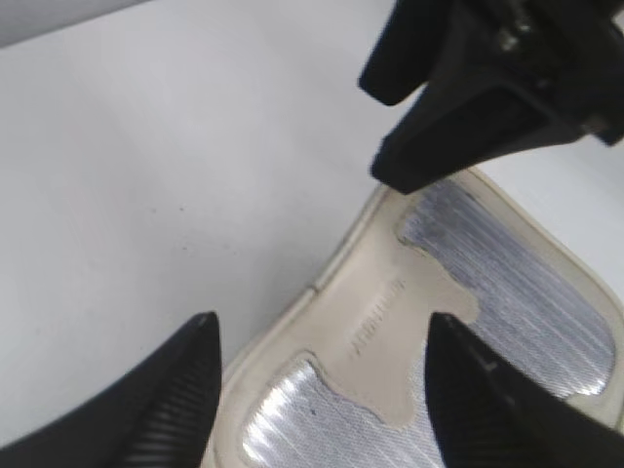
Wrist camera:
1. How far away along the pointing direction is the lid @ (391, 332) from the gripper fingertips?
0.073 meters
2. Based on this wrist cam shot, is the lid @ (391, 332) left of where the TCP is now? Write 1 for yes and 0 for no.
0
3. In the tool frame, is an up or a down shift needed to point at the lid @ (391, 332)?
down
